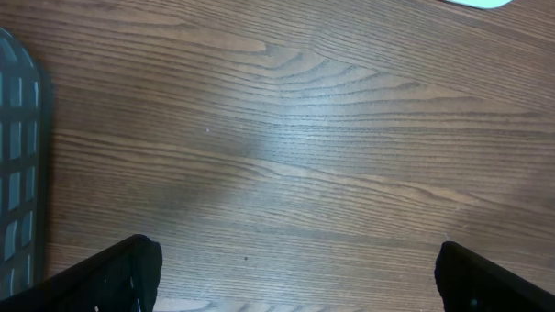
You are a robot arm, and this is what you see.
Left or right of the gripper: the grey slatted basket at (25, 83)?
Left, I think.
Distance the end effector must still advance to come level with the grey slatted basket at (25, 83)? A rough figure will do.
15 cm.
